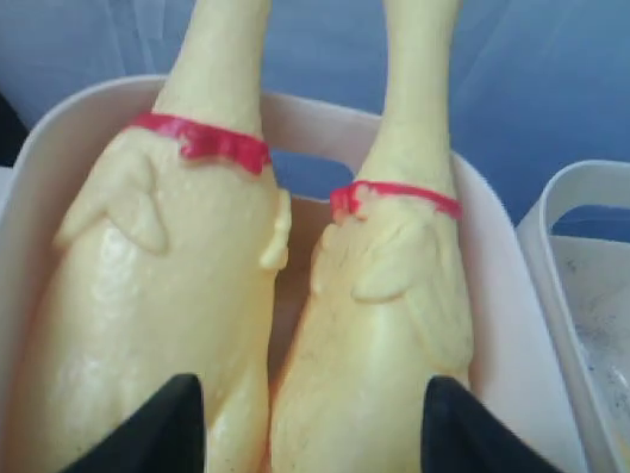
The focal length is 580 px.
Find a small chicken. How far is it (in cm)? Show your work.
Pixel: (172, 238)
Edges: (56, 236), (273, 297)
Size in the image = sqrt((273 - 56)^2 + (297 - 236)^2) = 225 px
Real size: about 7.7 cm
Distance = focal length * real size / size in the image = 580 * 7.7 / 225 = 19.8 cm
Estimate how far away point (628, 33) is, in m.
0.445
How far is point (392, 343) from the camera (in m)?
0.190
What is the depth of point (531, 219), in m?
0.247
